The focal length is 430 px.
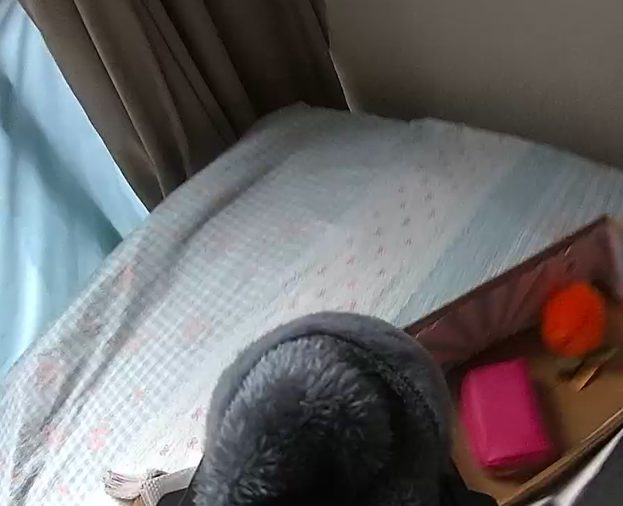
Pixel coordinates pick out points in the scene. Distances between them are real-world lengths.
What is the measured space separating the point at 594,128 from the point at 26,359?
1077mm

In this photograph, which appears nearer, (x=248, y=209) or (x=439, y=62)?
(x=248, y=209)

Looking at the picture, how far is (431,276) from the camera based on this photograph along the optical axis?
51.0 centimetres

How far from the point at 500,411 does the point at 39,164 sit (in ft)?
3.180

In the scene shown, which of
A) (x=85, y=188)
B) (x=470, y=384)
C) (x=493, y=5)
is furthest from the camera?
(x=85, y=188)

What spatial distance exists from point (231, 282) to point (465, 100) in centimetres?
60.8

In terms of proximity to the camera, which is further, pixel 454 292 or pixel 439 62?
pixel 439 62

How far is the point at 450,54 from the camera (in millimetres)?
781

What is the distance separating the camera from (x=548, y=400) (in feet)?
1.150

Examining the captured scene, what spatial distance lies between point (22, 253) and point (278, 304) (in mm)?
676

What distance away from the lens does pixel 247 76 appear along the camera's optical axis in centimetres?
96.0

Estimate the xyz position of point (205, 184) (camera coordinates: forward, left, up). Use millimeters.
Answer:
(758, 188, 128)

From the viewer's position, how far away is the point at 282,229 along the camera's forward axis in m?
0.661

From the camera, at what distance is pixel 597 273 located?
40.2 cm

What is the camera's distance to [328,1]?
34.56 inches

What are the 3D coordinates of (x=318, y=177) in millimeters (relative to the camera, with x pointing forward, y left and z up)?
(731, -11, 130)

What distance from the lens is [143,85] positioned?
74.1 centimetres

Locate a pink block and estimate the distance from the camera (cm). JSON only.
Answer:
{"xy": [506, 415], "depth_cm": 32.0}
